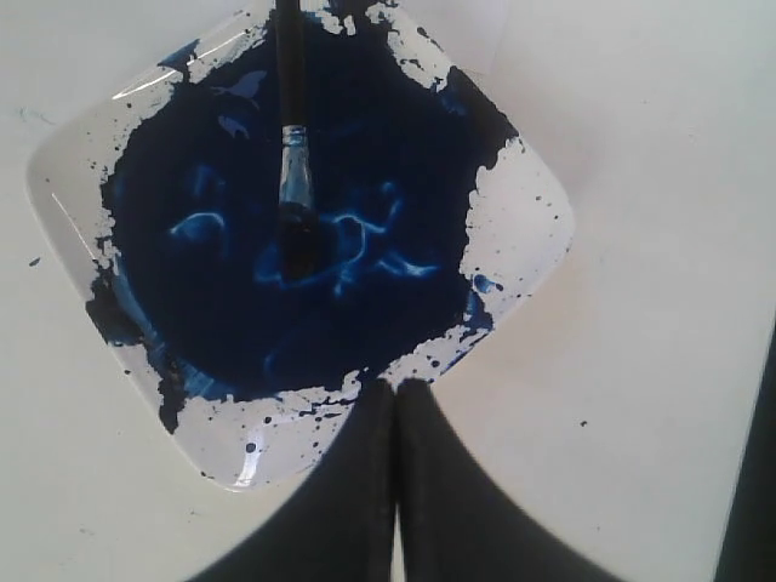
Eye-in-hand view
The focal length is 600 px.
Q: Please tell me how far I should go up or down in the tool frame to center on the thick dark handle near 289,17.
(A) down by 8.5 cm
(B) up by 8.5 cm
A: (B) up by 8.5 cm
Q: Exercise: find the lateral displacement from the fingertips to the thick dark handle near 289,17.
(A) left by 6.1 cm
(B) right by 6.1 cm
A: (A) left by 6.1 cm
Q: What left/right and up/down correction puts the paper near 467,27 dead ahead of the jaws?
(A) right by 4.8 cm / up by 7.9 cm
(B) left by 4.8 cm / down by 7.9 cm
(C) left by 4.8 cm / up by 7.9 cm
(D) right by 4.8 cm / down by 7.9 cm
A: (A) right by 4.8 cm / up by 7.9 cm
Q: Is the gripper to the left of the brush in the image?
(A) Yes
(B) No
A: (B) No
